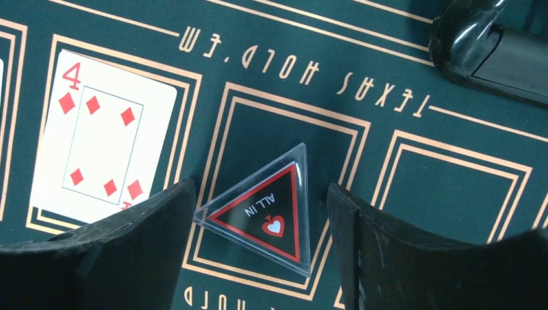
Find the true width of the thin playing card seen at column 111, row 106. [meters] 0.063 m
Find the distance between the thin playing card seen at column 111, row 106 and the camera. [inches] 5.7 in
